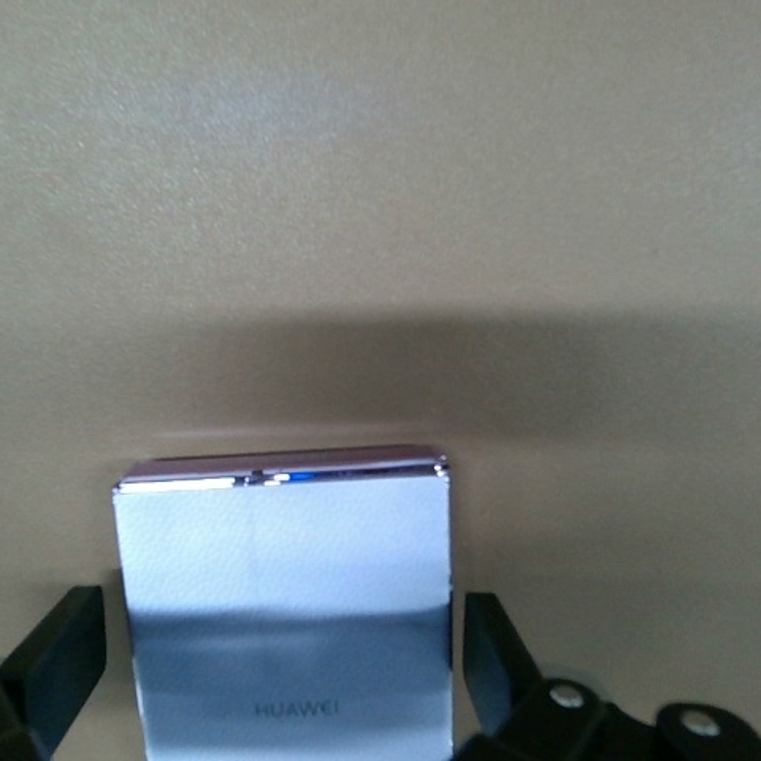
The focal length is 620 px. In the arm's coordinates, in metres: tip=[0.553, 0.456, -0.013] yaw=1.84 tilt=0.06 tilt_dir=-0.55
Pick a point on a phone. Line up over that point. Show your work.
Phone: at (286, 574)
Going straight down, the gripper lands at: (290, 606)
Gap right in the image ≈ 0.003 m
Gap up in the image ≈ 0.021 m
Image right, in the arm's axes = (cos(yaw), sin(yaw)) = (cos(1.84), sin(1.84)) = (-0.266, 0.964)
Image up, in the arm's axes = (-sin(yaw), cos(yaw)) = (-0.964, -0.266)
Move = gap right · image right + gap up · image up = 0.003 · (-0.266, 0.964) + 0.021 · (-0.964, -0.266) = (-0.021, -0.003) m
Goal = tip + move = (0.553, 0.456) + (-0.021, -0.003) = (0.532, 0.453) m
Distance to move = √((-0.021)² + (-0.003)²) = 0.021 m
Lined up before moving (within 0.02 m)? 0.021 ≥ 0.02, so no
